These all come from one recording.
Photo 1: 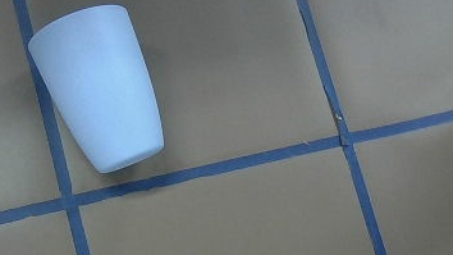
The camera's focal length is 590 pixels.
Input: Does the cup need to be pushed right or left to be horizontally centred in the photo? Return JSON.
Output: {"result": "right"}
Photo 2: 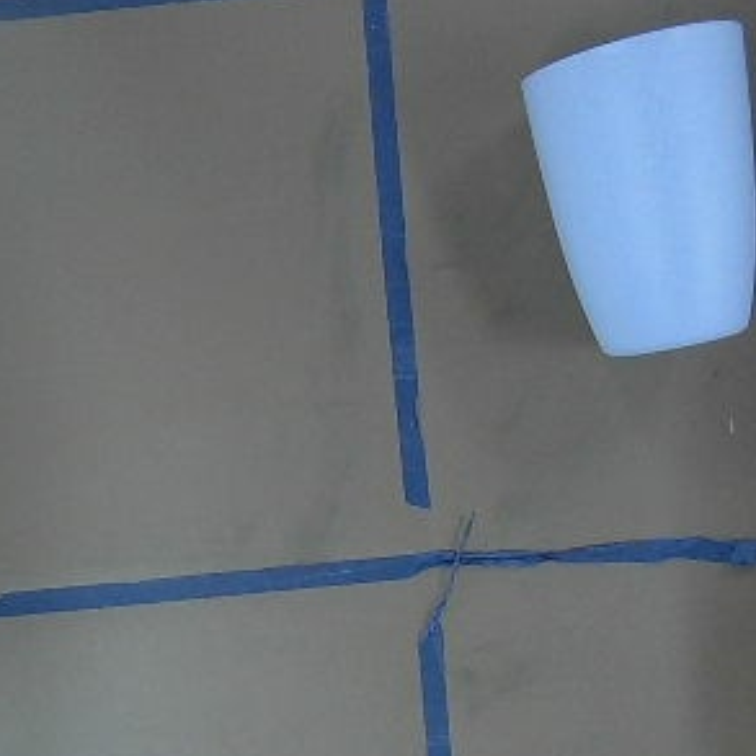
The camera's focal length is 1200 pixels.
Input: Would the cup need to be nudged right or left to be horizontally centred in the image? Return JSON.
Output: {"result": "left"}
